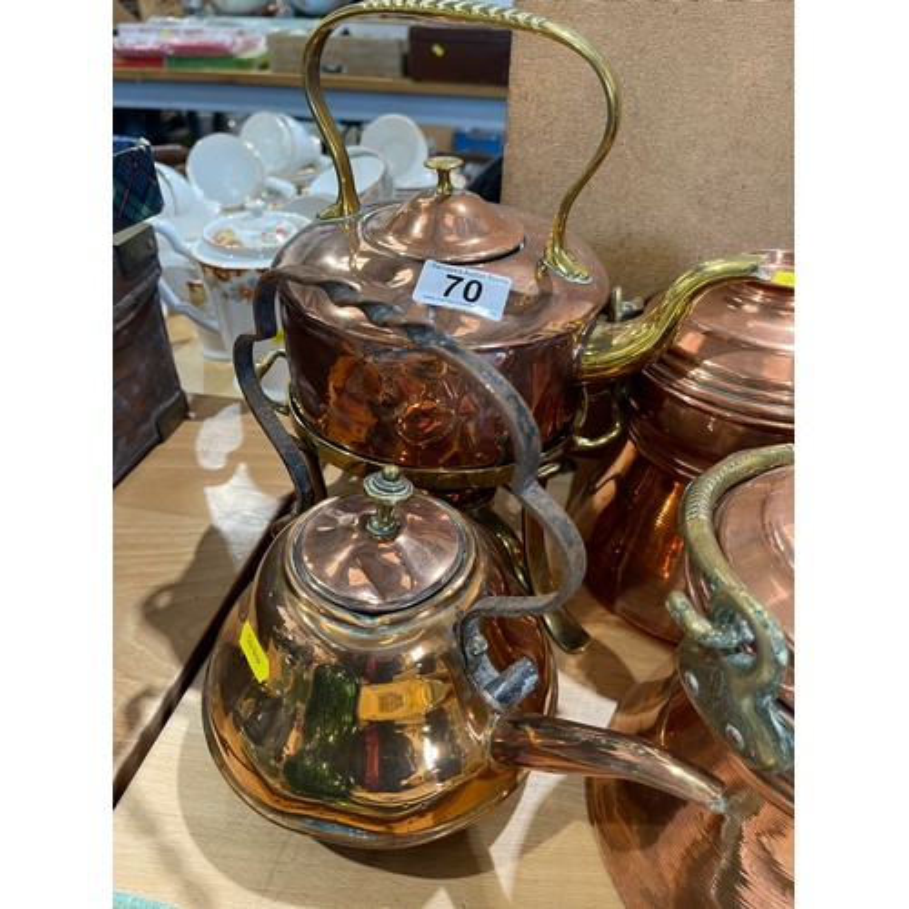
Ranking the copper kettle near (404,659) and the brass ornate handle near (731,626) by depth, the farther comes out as the copper kettle.
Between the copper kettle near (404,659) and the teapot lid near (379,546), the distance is 6.2 cm.
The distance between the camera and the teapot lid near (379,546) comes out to 69.5 cm.
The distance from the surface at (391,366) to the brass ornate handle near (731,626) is 26.9 cm.
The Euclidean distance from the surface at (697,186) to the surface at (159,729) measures 53.3 cm.
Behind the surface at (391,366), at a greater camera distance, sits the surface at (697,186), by 18.3 cm.
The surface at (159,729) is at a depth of 84.8 cm.
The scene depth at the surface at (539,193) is 97.2 cm.
